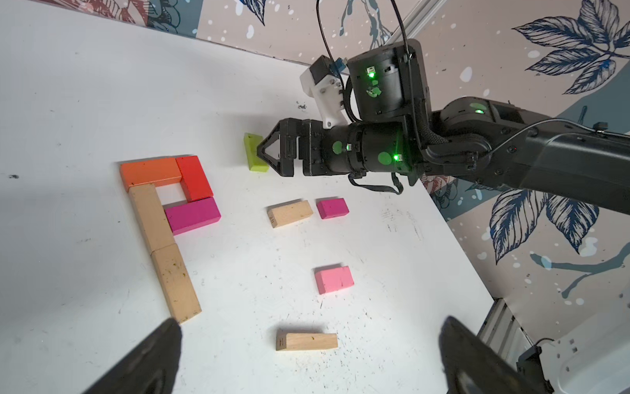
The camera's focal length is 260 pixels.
What depth does the camera see the spot at pixel (x=42, y=131) at?
a) 27 centimetres
b) 8 centimetres
c) 15 centimetres
d) 51 centimetres
a
Quick one: depth of the spot at pixel (x=138, y=47)?
a) 40 centimetres
b) 71 centimetres
a
Please give distance of the spot at pixel (x=578, y=253) from the spot at pixel (x=137, y=177).
a) 753 centimetres
b) 174 centimetres
c) 362 centimetres
d) 84 centimetres
d
what is distance of the spot at pixel (x=578, y=253) to the camera
a) 30 centimetres
b) 8 centimetres
c) 59 centimetres
d) 16 centimetres
c
